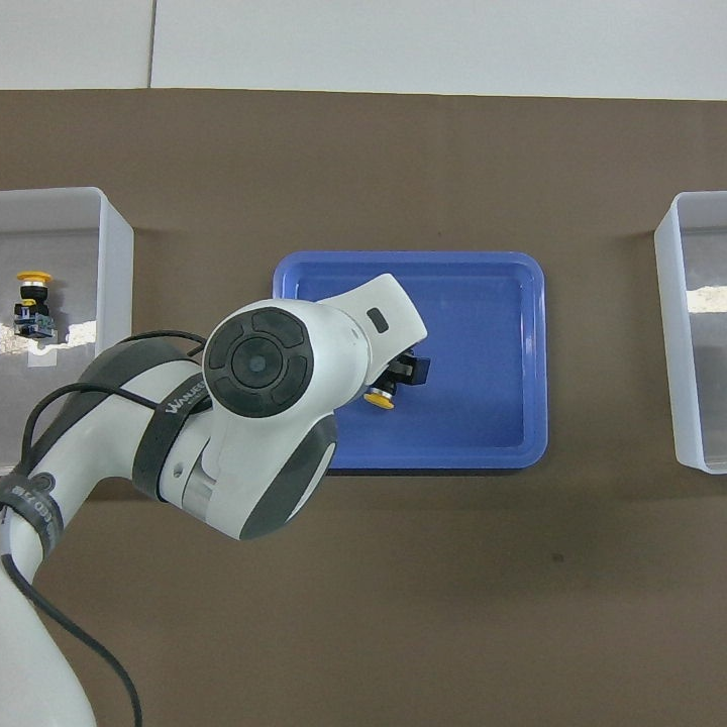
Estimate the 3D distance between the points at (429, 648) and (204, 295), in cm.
52.3
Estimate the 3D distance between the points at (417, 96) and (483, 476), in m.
0.511
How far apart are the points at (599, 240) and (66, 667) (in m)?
0.742
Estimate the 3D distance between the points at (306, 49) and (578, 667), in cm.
87.2
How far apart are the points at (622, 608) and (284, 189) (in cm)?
68.4
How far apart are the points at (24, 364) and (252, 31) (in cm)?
52.9
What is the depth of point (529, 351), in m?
0.869
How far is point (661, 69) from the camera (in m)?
0.941
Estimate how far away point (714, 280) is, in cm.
89.6
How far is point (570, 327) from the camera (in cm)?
88.8
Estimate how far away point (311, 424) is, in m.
0.484
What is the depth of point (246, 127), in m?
0.925
